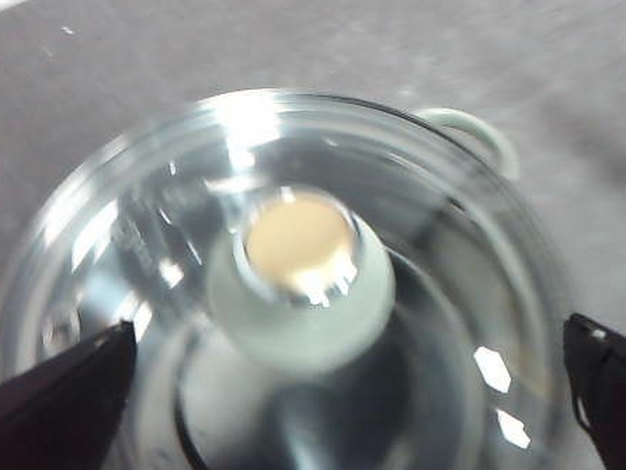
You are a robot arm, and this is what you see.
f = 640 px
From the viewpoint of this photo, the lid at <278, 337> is 9.3 inches away.
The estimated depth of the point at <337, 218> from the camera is 9.2 inches.
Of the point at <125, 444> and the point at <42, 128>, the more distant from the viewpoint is the point at <42, 128>.
